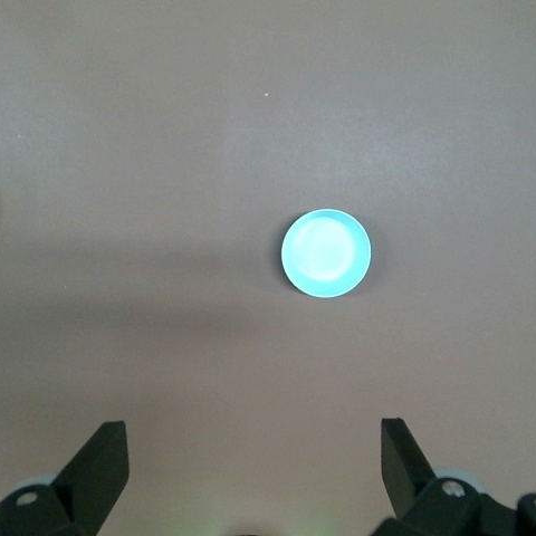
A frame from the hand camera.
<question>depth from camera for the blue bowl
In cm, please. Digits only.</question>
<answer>61</answer>
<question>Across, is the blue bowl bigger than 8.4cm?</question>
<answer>Yes.</answer>
